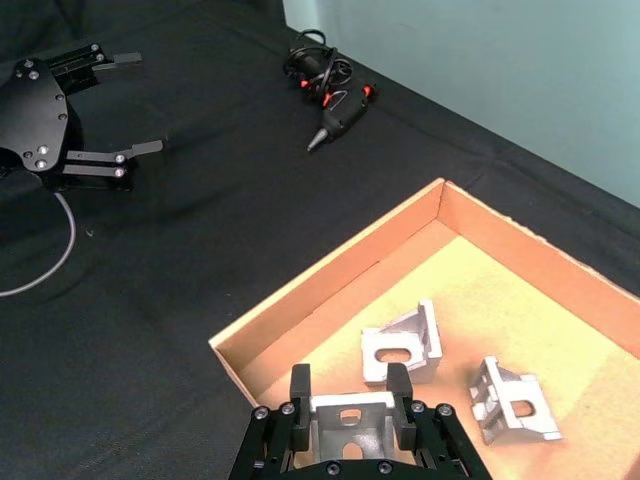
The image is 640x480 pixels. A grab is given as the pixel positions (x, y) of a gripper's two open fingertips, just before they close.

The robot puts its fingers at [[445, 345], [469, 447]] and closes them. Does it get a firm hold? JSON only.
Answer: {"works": false, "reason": "blocked"}

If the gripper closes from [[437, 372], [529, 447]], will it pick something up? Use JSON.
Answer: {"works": false, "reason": "blocked"}

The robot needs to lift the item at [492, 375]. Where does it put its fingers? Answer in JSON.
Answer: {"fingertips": [[478, 361], [512, 456]]}

